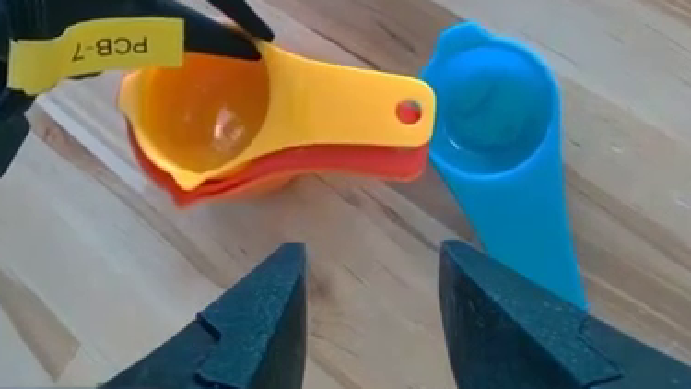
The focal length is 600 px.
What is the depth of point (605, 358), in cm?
6.4
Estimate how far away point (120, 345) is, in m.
0.34
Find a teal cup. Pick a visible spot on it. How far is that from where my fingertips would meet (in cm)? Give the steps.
Where the fingertips would meet: at (383, 267), depth ≈ 10.9 cm
Teal cup: at (492, 107), depth ≈ 26.0 cm
Ahead = object depth - fingertip depth = 26.0 - 10.9 = 15.1 cm
Right of the fingertips ≈ 6.2 cm
Down from the fingertips ≈ -4.4 cm
Total distance = √(ahead² + right² + down²) = √(15.1² + 6.2² + (-4.4)²) = 16.9 cm
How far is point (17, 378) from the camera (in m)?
0.37
